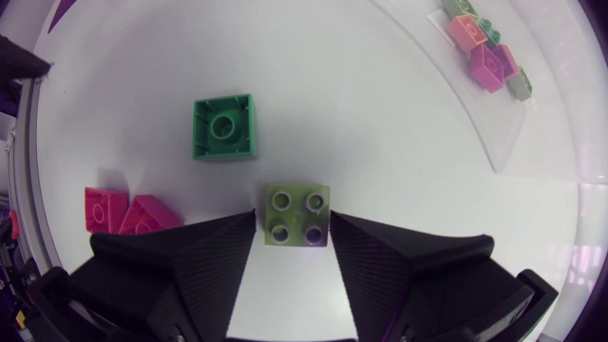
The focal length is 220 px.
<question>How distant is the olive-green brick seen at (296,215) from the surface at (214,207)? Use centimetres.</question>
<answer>Approx. 5.2 centimetres.</answer>
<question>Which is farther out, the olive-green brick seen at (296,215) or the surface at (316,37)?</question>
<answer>The surface at (316,37).</answer>
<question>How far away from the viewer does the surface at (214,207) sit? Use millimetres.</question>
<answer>Approx. 120 millimetres.</answer>
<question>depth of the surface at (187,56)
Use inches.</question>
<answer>Approx. 5.1 inches.</answer>
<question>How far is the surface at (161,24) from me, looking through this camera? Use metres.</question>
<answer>Approx. 0.134 metres.</answer>
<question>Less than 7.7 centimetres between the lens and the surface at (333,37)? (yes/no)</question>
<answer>No.</answer>
